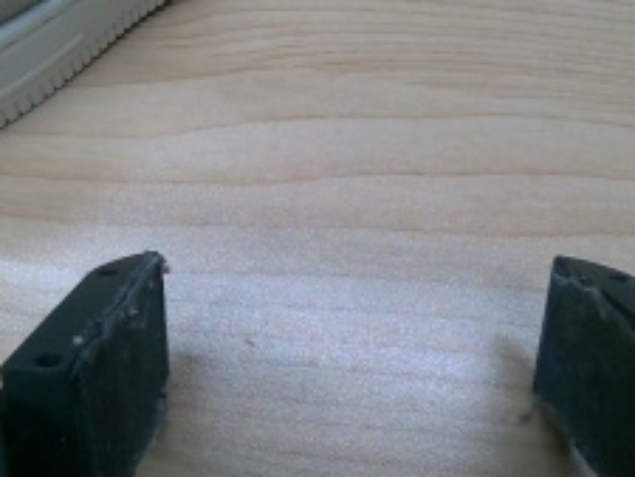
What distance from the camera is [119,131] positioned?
131 mm

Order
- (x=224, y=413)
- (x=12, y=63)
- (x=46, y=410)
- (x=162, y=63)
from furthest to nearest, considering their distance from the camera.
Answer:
1. (x=162, y=63)
2. (x=12, y=63)
3. (x=224, y=413)
4. (x=46, y=410)

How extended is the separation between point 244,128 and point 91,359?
0.251ft

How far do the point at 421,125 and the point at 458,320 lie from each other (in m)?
0.046

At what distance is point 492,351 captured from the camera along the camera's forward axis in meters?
0.108

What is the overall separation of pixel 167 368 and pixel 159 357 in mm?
11

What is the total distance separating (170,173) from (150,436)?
59mm

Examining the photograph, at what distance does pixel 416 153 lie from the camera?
0.428 ft

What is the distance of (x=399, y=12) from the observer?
154 millimetres

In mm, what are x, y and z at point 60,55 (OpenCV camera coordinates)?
(-54, -38, 130)

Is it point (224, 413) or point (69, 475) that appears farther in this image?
point (224, 413)

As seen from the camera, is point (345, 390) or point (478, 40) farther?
point (478, 40)

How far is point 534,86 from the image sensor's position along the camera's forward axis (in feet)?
0.467

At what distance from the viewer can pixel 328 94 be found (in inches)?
5.47

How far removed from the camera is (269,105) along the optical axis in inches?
5.38

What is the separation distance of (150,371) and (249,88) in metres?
0.076

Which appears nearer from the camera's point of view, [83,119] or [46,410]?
[46,410]

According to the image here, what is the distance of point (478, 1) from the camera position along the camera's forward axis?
0.158 m

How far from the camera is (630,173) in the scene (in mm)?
130

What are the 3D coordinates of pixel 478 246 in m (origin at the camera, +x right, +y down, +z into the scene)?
(0.031, 0.002, 0.119)

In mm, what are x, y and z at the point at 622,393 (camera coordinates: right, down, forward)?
(36, 19, 73)

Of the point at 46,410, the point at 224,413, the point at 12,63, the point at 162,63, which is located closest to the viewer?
the point at 46,410

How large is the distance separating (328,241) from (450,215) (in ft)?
0.082
